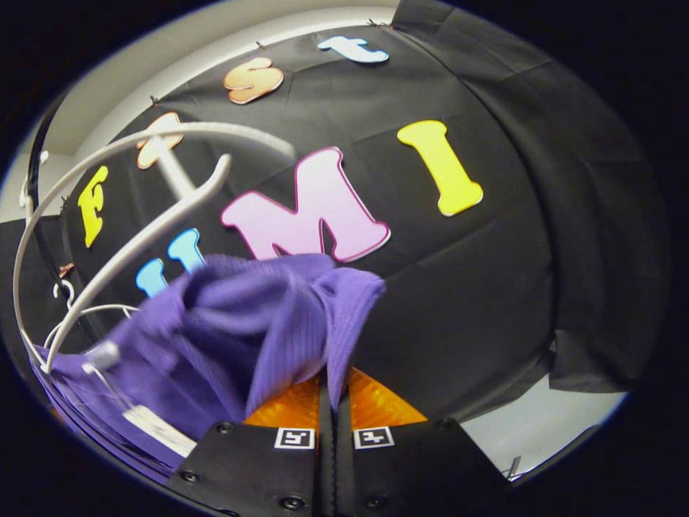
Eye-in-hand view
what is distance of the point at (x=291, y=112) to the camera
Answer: 491 millimetres.
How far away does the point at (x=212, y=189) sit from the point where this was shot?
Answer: 490 millimetres.
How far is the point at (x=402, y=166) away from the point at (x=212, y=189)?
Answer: 481 millimetres.
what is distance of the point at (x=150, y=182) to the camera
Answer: 479 millimetres.
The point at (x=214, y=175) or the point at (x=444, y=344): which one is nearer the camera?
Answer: The point at (x=214, y=175).
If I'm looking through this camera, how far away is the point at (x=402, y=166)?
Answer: 514 millimetres.
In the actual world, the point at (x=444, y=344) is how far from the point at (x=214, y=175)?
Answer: 821 millimetres.
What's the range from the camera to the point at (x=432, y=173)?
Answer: 520 millimetres.
